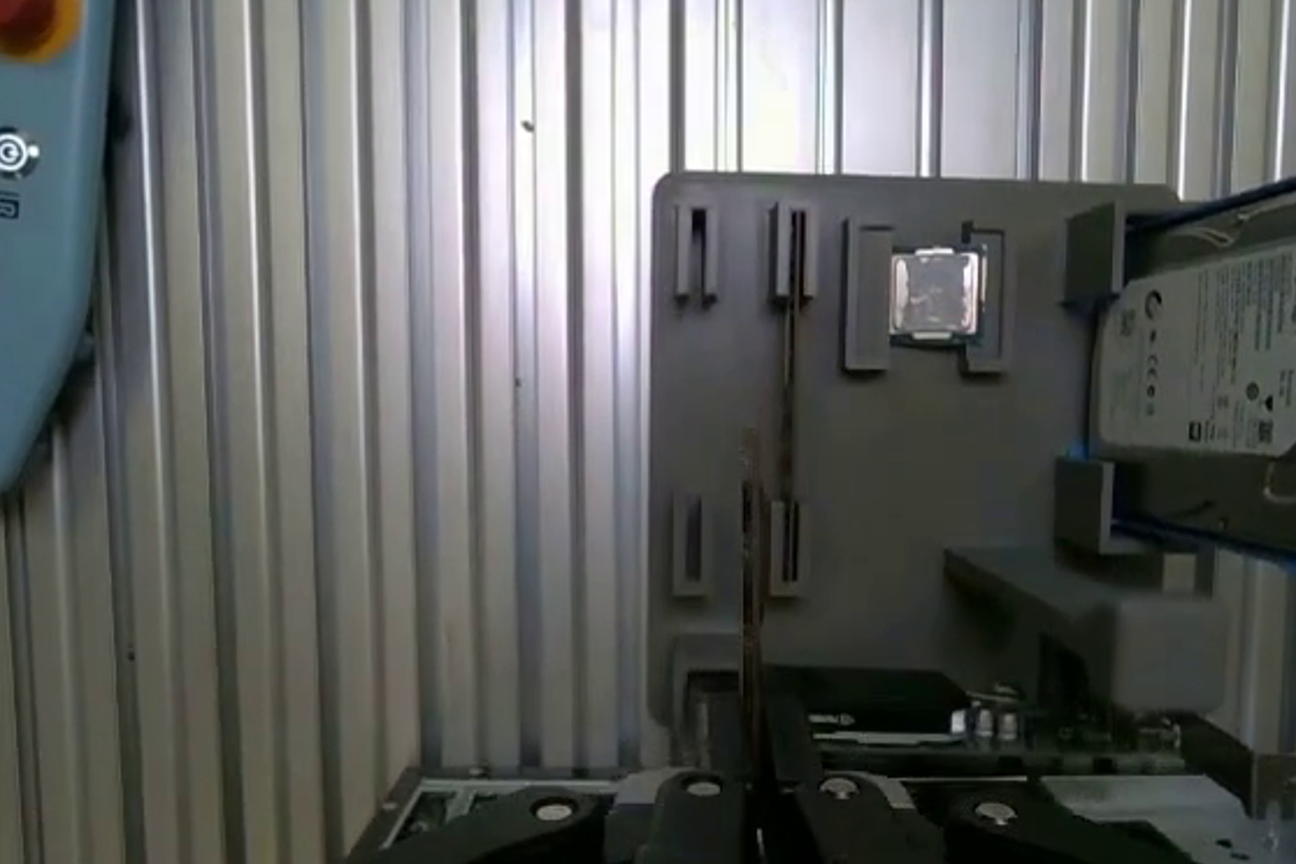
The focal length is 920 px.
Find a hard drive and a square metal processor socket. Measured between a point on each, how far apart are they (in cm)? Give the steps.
Hard drive: pixel (1257, 340), depth ≈ 25.8 cm
Square metal processor socket: pixel (939, 282), depth ≈ 33.9 cm
Gap across the image ≈ 7.6 cm
Depth gap = 33.9 - 25.8 = 8.1 cm
Distance = √(gap across the image² + depth gap²) = √(7.6² + 8.1²) = 11.1 cm
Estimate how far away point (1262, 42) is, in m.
0.354
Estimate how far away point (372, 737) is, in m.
0.361
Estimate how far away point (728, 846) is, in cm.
10.0
